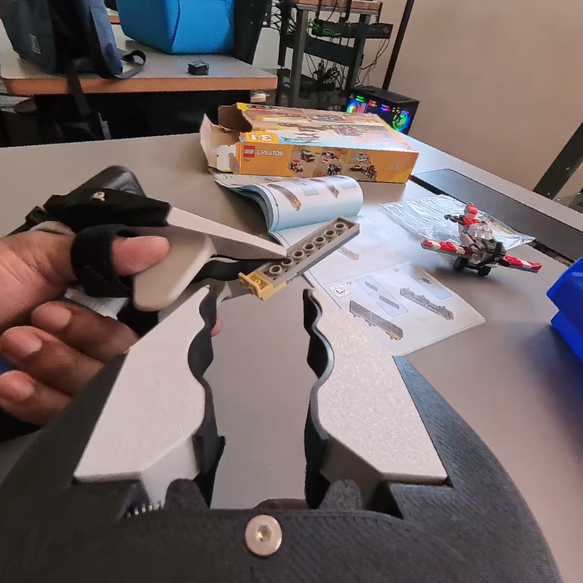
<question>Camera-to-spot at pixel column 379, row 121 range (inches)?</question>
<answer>roughly 23.2 in</answer>
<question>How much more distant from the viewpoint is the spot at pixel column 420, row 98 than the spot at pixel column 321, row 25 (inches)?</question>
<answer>roughly 19.5 in</answer>
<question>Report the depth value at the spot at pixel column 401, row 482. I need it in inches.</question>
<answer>roughly 2.4 in</answer>
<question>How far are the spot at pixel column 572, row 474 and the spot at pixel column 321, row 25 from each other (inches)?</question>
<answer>roughly 114.6 in</answer>
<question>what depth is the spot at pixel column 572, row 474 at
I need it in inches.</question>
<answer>roughly 8.0 in</answer>
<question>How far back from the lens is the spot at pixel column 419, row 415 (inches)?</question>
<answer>roughly 3.0 in</answer>
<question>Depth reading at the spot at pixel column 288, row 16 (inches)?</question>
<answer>roughly 97.9 in</answer>
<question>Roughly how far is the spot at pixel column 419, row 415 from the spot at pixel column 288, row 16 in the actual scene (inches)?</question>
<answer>roughly 123.4 in</answer>
